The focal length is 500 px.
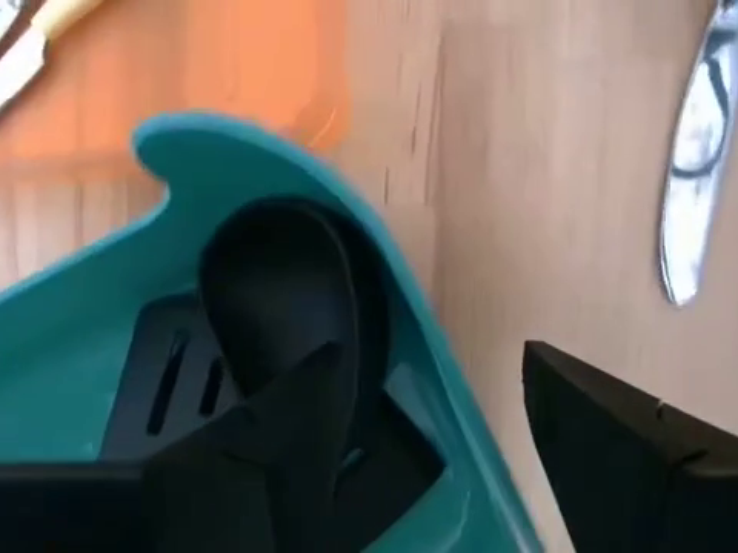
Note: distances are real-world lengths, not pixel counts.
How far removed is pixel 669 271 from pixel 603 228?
0.032m

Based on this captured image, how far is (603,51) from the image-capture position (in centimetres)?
19.7

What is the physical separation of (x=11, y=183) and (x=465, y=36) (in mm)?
217

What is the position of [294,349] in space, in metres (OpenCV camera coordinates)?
(-0.023, 0.023, 0.154)

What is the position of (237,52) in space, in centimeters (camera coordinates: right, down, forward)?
(-5.7, -9.8, 22.1)

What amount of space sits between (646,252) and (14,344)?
0.264 m

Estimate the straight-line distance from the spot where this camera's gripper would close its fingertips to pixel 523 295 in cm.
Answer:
10.9

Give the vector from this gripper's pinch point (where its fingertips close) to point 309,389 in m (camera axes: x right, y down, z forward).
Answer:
(-0.025, -0.002, -0.027)

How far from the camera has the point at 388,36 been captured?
0.211m

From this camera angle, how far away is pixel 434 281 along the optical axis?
0.691ft

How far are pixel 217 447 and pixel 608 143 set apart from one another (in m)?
0.193

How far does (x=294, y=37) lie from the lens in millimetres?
217

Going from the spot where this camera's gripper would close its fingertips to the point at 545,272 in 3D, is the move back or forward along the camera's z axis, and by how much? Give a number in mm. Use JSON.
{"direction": "forward", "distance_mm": 95}

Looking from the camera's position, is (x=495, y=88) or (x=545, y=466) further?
(x=495, y=88)

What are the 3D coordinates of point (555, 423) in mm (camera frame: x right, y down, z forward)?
(33, 26, 85)

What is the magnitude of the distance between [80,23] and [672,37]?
256 mm

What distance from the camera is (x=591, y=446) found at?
0.073m

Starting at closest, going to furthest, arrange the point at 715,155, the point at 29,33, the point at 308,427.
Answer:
the point at 308,427 → the point at 715,155 → the point at 29,33

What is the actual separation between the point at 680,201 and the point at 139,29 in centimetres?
24.5

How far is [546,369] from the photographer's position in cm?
8.7

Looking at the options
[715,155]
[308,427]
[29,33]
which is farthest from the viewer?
[29,33]

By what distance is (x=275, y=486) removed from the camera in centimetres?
6.3

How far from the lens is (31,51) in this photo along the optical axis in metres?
0.229

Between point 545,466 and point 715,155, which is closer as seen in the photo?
point 545,466

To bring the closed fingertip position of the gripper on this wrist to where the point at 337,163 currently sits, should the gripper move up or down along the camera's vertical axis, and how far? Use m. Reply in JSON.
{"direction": "up", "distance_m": 0.069}

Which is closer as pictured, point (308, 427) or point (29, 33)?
point (308, 427)

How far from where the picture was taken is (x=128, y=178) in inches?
9.00
